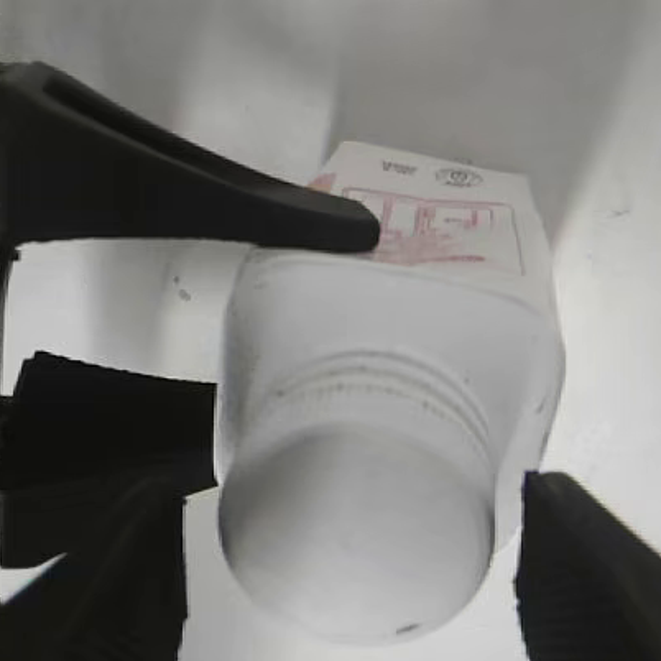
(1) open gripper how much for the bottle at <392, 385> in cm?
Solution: 5.4 centimetres or so.
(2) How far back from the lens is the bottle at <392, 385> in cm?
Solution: The bottle at <392, 385> sits about 11.4 centimetres away.
